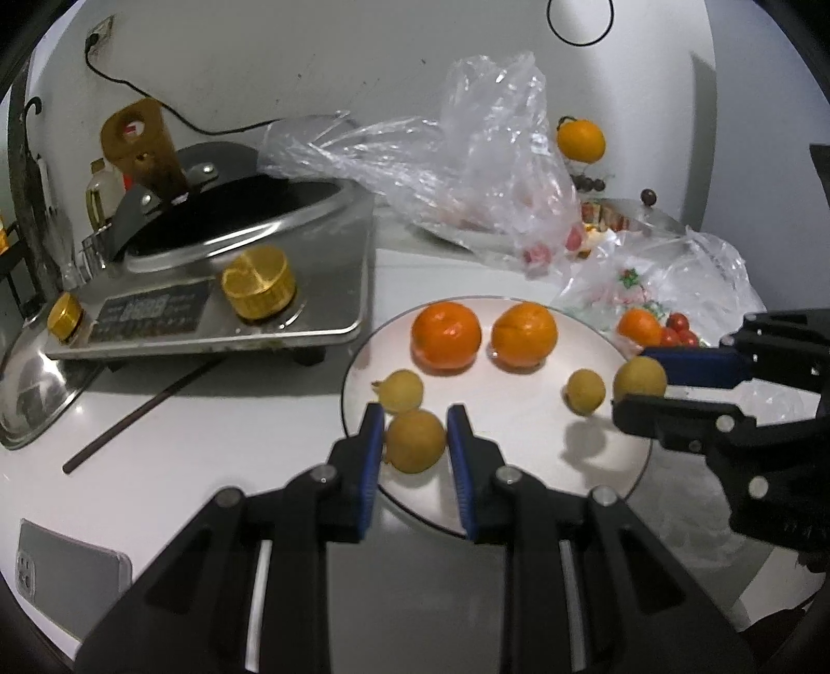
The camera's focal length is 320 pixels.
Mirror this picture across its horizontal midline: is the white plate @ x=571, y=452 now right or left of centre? right
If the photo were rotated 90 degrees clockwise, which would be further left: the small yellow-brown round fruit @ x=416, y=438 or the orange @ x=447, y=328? the small yellow-brown round fruit
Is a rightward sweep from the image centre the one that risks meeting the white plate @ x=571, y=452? yes
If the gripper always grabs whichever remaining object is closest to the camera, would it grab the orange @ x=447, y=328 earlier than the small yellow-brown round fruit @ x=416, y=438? no
